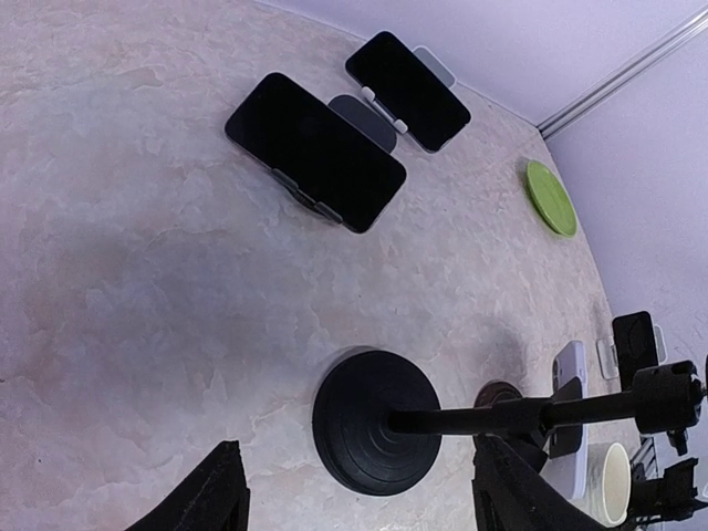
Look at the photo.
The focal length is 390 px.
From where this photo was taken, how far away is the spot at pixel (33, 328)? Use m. 0.176 m.
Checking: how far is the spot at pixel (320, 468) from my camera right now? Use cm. 24.4 cm.
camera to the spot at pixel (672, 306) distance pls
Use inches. 22.8 in.
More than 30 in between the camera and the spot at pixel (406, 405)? No.
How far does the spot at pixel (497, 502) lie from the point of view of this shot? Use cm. 7.5 cm.
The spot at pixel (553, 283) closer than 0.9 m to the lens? Yes.
